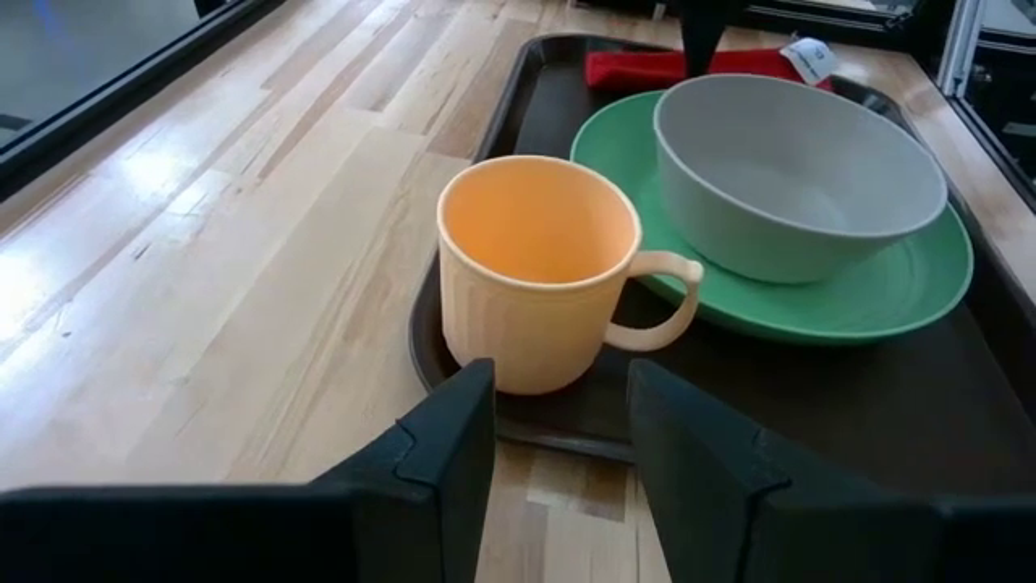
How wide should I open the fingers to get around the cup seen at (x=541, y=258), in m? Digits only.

0.111

